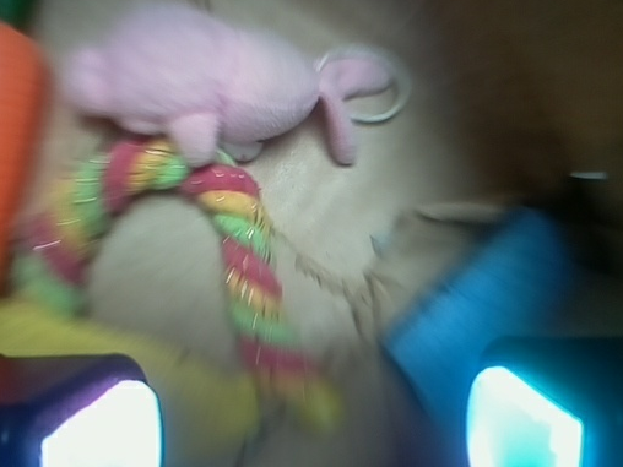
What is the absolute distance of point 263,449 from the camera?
0.432 feet

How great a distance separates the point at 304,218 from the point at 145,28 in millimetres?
77

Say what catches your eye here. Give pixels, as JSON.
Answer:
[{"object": "rope", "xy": [232, 249]}]

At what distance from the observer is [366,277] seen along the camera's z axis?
0.478ft

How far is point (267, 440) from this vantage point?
0.132m

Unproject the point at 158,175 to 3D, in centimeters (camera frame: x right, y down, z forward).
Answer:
(-4.7, -1.8, 12.2)

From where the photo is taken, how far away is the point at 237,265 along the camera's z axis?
13.0cm

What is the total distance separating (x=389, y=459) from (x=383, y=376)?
29mm

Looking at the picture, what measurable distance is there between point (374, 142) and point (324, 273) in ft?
0.173

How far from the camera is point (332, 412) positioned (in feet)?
0.408

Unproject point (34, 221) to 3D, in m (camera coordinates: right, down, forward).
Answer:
(-0.084, -0.004, 0.117)

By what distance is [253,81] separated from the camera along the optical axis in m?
0.113

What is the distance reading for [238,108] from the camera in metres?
0.115

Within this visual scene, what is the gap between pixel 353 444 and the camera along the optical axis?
13.7cm

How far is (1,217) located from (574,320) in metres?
0.178
